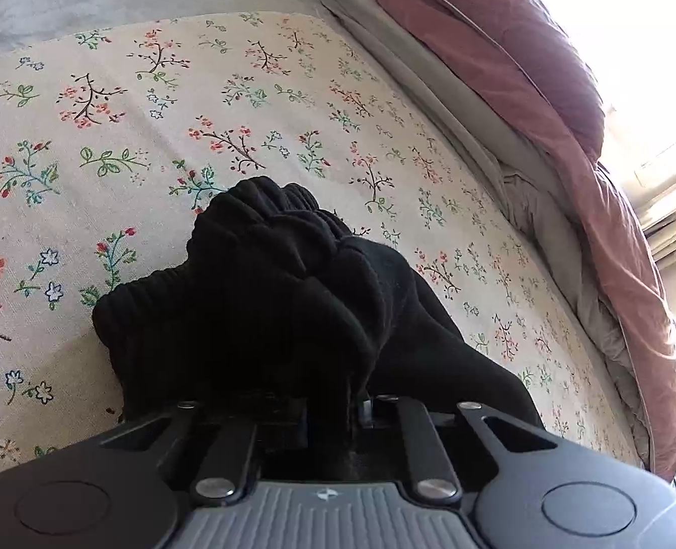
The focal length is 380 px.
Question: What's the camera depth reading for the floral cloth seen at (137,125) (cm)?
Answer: 20.3

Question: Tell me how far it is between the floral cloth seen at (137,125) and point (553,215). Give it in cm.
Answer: 61.0

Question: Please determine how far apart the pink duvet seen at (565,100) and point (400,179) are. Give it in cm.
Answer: 41.7

